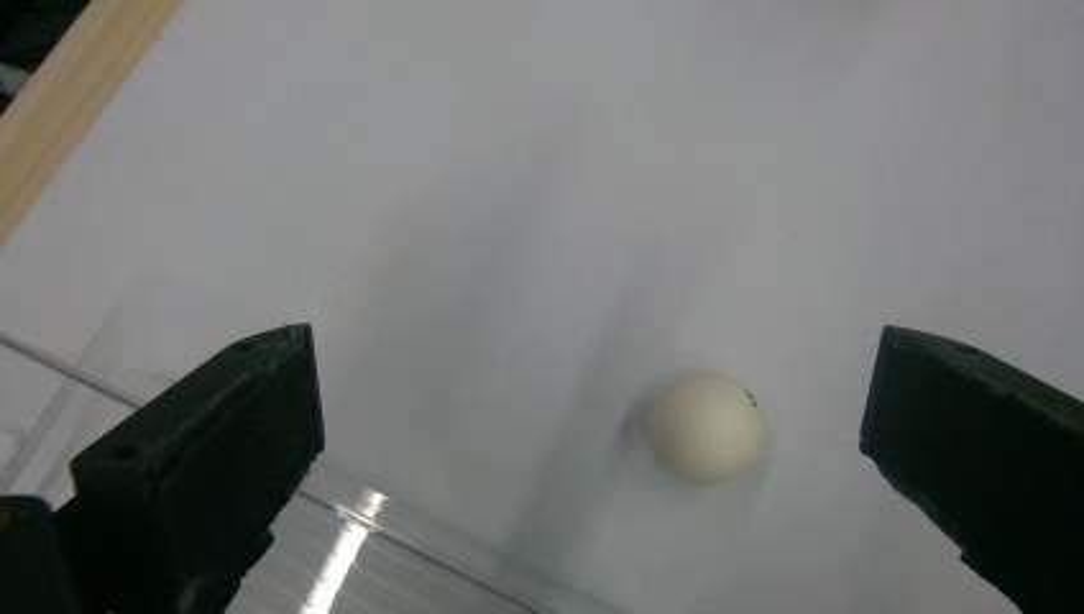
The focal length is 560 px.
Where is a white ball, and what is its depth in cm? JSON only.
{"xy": [706, 415], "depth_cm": 18.9}
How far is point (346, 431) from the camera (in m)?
0.24
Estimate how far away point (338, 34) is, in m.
0.31
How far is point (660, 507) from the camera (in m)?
0.22
